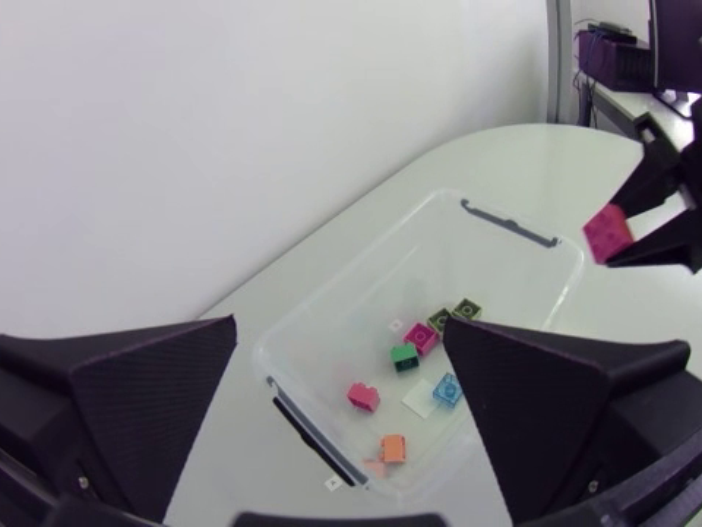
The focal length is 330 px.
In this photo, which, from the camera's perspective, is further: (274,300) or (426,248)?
(274,300)

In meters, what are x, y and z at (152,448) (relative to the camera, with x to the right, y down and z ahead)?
(-0.043, 0.042, 0.055)

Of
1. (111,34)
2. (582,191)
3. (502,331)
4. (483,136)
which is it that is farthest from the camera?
(483,136)

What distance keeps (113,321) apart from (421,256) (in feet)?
1.638

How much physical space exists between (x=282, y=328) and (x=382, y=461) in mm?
207

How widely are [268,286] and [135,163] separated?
0.305 m

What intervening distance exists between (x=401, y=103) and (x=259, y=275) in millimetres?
466

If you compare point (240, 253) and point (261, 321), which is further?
point (240, 253)

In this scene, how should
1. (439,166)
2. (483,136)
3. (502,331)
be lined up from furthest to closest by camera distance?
(483,136) → (439,166) → (502,331)

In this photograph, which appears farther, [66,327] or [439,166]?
[439,166]

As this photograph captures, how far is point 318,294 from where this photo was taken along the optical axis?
0.302 meters

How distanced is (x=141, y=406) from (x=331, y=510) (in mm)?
361

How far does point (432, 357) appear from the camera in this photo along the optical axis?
417 mm

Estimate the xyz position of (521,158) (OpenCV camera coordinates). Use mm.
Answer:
(391, -231, 657)

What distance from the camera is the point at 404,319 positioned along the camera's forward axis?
16.21 inches

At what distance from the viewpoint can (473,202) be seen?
350mm

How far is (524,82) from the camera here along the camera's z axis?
990 millimetres

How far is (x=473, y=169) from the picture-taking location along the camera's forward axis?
67.0 cm

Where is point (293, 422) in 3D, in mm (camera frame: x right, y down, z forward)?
(-44, 125, 237)

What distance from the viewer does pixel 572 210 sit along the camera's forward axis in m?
0.521

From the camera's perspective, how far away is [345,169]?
2.103ft

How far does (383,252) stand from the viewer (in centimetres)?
33.8

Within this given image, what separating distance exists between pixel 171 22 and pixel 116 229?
0.307 m
